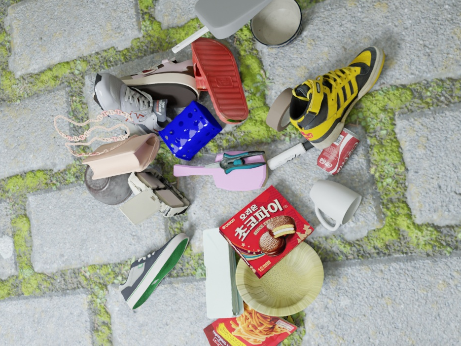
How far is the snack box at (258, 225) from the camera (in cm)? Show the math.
Edges: (238, 254), (293, 207)
Real size parallel to the image plane ≈ 15.7 cm
Size in pixels = √((293 - 238)² + (254 - 207)²) = 72 px
Focal length ≈ 450 px
Distance = focal length · real size / size in pixels = 450 · 15.7 / 72 = 98.1 cm
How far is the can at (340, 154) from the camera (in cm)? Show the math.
Edges: (351, 131), (324, 170)
Real size parallel to the image plane ≈ 10.0 cm
Size in pixels = √((351 - 324)² + (170 - 131)²) = 47 px
Distance = focal length · real size / size in pixels = 450 · 10.0 / 47 = 95.7 cm
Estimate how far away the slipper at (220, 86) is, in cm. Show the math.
Edges: (207, 38), (229, 124)
Real size parallel to the image plane ≈ 20.5 cm
Size in pixels = √((229 - 207)² + (124 - 38)²) = 89 px
Distance = focal length · real size / size in pixels = 450 · 20.5 / 89 = 103.7 cm
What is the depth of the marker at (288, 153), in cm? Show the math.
Edges: (268, 166), (310, 143)
Real size parallel to the image plane ≈ 10.7 cm
Size in pixels = √((310 - 268)² + (166 - 143)²) = 48 px
Distance = focal length · real size / size in pixels = 450 · 10.7 / 48 = 100.3 cm
